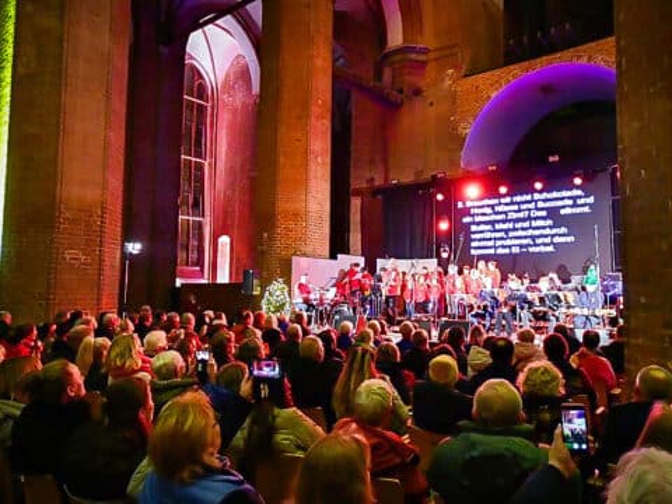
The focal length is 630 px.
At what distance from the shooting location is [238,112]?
2237cm

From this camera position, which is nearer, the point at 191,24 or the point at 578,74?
the point at 578,74

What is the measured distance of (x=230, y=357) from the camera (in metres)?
4.99

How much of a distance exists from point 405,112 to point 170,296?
871 cm

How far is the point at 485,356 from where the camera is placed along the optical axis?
4813 millimetres

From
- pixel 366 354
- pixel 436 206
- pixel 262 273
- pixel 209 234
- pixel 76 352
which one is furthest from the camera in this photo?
pixel 209 234

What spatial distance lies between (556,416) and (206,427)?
1.88m

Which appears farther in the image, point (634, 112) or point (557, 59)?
point (557, 59)

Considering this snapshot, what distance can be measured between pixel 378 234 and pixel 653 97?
47.5 feet

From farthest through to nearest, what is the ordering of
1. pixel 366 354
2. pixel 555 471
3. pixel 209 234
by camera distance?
pixel 209 234 > pixel 366 354 > pixel 555 471

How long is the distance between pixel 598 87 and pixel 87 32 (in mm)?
12309

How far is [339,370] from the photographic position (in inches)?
182

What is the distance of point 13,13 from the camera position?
11338 mm

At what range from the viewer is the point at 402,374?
483 cm

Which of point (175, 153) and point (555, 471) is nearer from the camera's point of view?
point (555, 471)

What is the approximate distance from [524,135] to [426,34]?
4.21 meters

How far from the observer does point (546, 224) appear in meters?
15.4

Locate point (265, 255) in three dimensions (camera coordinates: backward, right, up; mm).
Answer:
(-14733, -1638, -81)

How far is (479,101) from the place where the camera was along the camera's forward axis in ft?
55.0

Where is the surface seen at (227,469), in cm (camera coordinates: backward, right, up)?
(-199, -34, -69)

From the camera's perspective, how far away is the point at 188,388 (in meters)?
3.73

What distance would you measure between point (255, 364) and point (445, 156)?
1526cm

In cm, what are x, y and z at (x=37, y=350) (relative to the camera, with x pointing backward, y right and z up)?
(-642, -299, -99)
